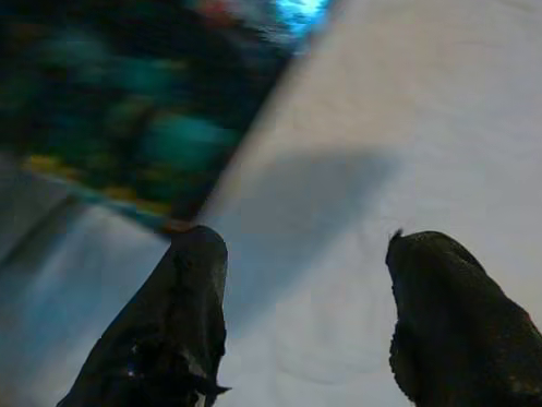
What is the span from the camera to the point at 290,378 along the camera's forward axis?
26.2 cm

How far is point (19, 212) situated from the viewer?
34.4 centimetres

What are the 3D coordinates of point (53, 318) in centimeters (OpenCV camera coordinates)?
(-16.3, 8.6, 33.3)

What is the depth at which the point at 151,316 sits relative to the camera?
69 mm

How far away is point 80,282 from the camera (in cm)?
34.3

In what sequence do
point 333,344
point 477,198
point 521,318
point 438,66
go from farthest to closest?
point 438,66 > point 477,198 > point 333,344 > point 521,318

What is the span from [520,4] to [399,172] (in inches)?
12.84

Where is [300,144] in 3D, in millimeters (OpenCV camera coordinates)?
(27, -53, 401)

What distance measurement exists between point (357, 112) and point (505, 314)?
0.373m

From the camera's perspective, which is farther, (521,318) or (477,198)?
(477,198)

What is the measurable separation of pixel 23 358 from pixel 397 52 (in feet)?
1.501

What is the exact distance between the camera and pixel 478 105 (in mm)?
402

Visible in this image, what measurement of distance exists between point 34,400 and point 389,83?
1.357 ft

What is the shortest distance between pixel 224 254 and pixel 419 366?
0.047 meters

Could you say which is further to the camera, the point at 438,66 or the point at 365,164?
the point at 438,66

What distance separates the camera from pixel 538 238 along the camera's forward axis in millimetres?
294

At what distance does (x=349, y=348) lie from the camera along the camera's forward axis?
0.265 m

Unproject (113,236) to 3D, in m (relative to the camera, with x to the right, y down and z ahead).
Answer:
(-0.127, 0.027, 0.360)

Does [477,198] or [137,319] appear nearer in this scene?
[137,319]

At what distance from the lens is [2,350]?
0.334 meters

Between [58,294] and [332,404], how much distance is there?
0.737ft

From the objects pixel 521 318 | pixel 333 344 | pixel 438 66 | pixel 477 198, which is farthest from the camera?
pixel 438 66

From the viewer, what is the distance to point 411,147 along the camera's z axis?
1.234 ft
